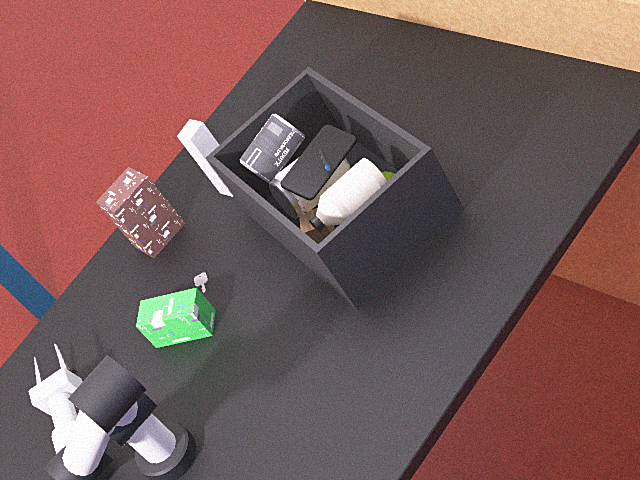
Input: From where this photo was taken, how far away is the box at (176, 318)? Tell me briefly.
Output: About 2.17 m from the camera.
Input: How far does the phone at (312, 165) sit from the can at (272, 148)? Tell me briefly.
Output: Roughly 0.08 m in a straight line.
Input: Figure out whether point (345, 166) or point (149, 164) is nearer the camera. Tell me briefly.
Output: point (345, 166)
